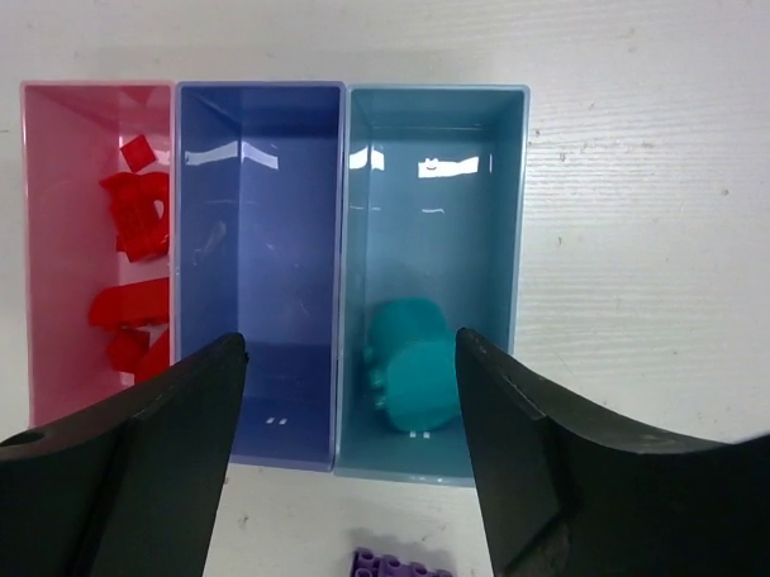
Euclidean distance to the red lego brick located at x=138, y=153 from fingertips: 8.2 inches
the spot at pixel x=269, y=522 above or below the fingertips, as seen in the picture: Below
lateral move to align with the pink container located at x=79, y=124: Left by 5.6 inches
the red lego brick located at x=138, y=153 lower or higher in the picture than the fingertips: Higher
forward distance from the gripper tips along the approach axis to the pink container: 5.7 inches
